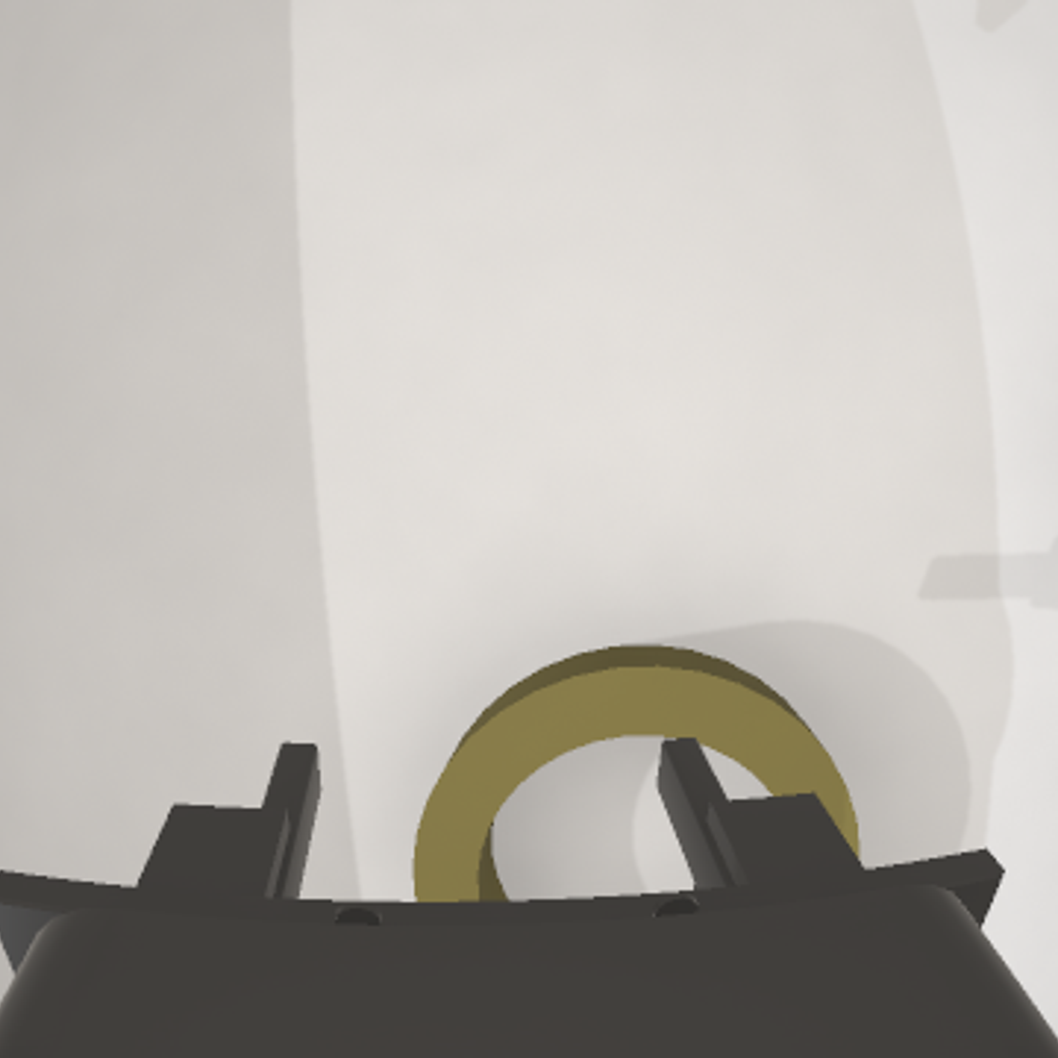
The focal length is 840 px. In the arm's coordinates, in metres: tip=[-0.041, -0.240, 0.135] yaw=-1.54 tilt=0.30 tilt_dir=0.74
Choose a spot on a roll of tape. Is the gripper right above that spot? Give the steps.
Roll of tape: at (603, 709)
Where the gripper would land: (533, 664)
Offset right in the image: about 0.019 m
Offset up in the image: about -0.005 m
Image right, in the arm's axes = (cos(yaw), sin(yaw)) = (cos(-1.54), sin(-1.54)) = (0.031, -1.000)
Image up, in the arm's axes = (-sin(yaw), cos(yaw)) = (1.000, 0.031)
Move = offset right * image right + offset up * image up = 0.019 * (0.031, -1.000) + (-0.005) * (1.000, 0.031) = (-0.004, -0.019) m
Target = tip + move = (-0.041, -0.240) + (-0.004, -0.019) = (-0.045, -0.259) m
Length of the move = sqrt((-0.004)^2 + (-0.019)^2) = 0.019 m
Lined up (within 0.02 m)? 0.019 < 0.02, so yes
